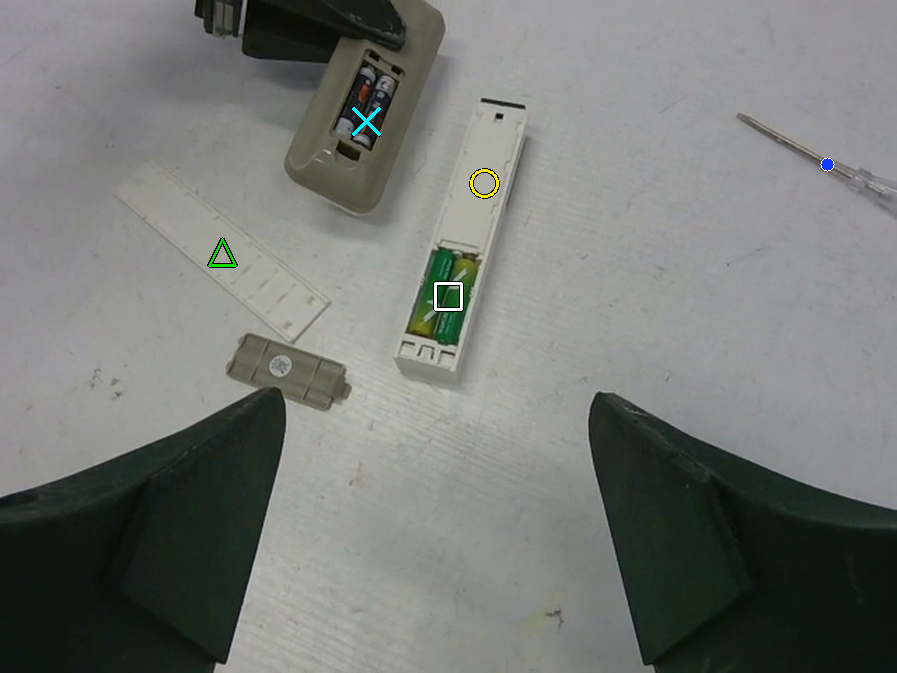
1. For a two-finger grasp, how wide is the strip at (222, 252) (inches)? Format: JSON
{"estimate_in": 1.2}
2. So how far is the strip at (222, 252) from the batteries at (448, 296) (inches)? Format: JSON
{"estimate_in": 5.2}
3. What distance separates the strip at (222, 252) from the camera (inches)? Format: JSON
{"estimate_in": 11.6}
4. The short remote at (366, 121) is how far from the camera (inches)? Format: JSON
{"estimate_in": 10.7}
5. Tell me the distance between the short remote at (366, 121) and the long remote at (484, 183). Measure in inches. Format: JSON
{"estimate_in": 2.6}
